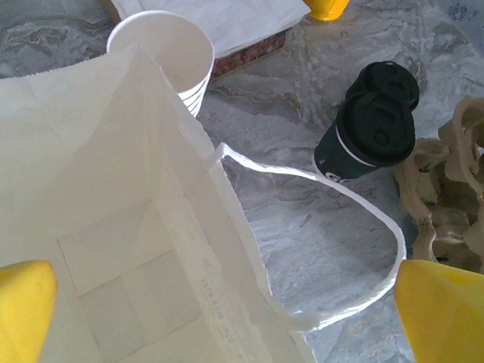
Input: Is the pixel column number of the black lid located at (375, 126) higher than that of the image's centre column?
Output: Yes
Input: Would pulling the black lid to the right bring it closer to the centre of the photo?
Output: No
